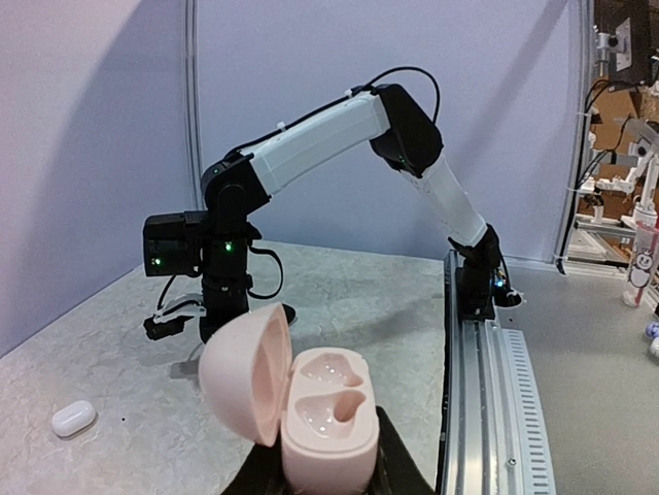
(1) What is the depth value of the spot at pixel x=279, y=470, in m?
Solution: 0.067
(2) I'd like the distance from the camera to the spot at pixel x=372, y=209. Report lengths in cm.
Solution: 88.0
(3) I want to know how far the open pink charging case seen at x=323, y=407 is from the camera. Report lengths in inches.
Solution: 2.8
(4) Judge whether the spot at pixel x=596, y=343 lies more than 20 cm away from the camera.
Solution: yes
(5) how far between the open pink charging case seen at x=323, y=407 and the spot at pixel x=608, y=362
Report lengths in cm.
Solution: 61.0
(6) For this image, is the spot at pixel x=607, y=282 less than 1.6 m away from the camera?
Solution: yes
